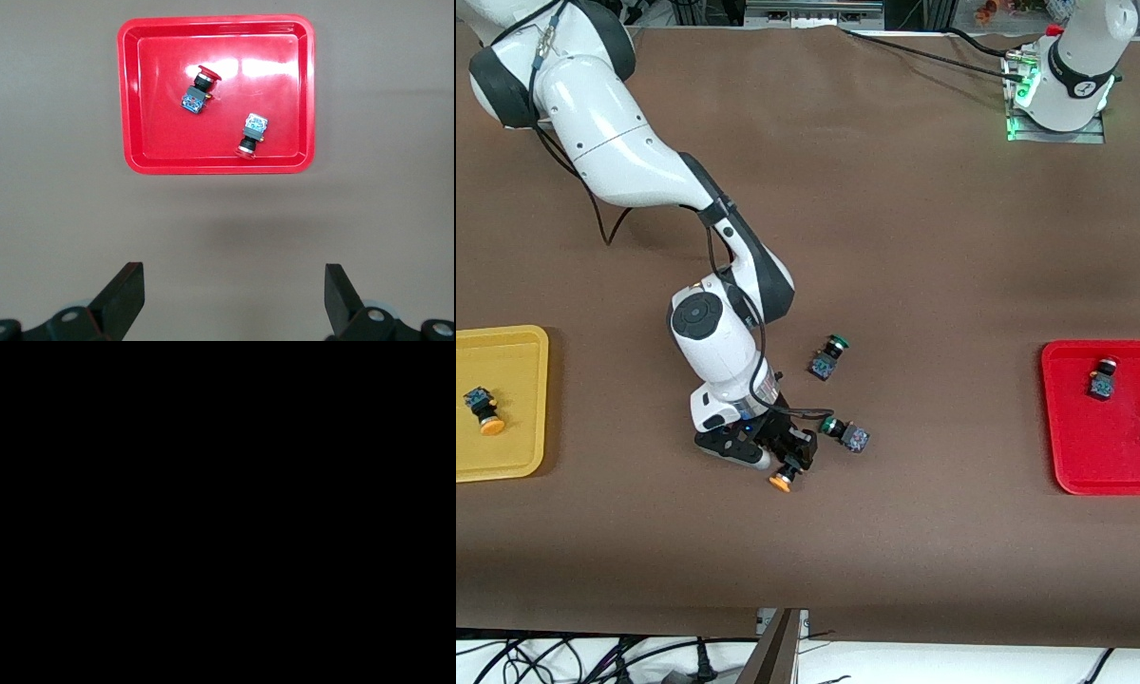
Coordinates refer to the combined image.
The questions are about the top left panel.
**Measure the gap from the fingertips to the red tray at pixel (157,118). (Unit: cm) Leave out the unit.**
44.8

